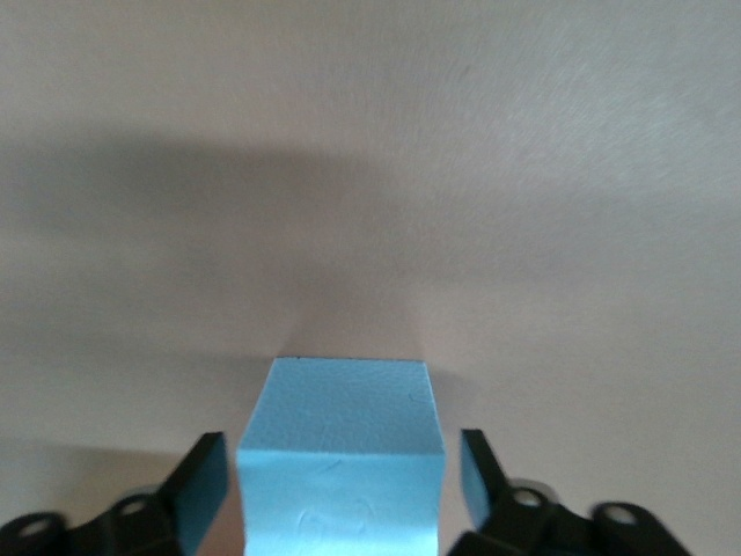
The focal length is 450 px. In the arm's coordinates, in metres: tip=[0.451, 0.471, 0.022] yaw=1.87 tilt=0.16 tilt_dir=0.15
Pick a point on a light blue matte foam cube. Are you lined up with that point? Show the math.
Light blue matte foam cube: at (340, 454)
Going straight down, the gripper lands at: (343, 442)
Error right in the picture: about 0.003 m
Error up in the picture: about 0.022 m, after correcting for the viewing angle (in raw pixels, the point is below the landing spot)
Picture right, in the arm's axes = (cos(yaw), sin(yaw)) = (cos(1.87), sin(1.87)) = (-0.295, 0.956)
Picture up, in the arm's axes = (-sin(yaw), cos(yaw)) = (-0.956, -0.295)
Move = error right * picture right + error up * picture up = 0.003 * (-0.295, 0.956) + 0.022 * (-0.956, -0.295) = (-0.022, -0.004) m
Goal = tip + move = (0.451, 0.471) + (-0.022, -0.004) = (0.429, 0.467) m
Distance to move = sqrt((-0.022)^2 + (-0.004)^2) = 0.022 m
Lined up (within 0.02 m)? 0.022 >= 0.02, so no
